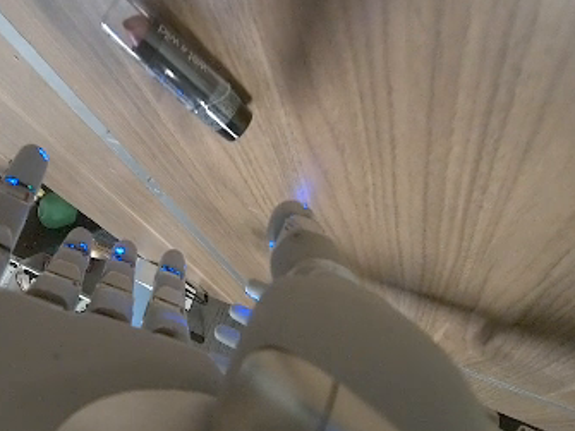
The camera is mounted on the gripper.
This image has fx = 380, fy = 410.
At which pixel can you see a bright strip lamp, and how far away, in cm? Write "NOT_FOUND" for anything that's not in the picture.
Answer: NOT_FOUND
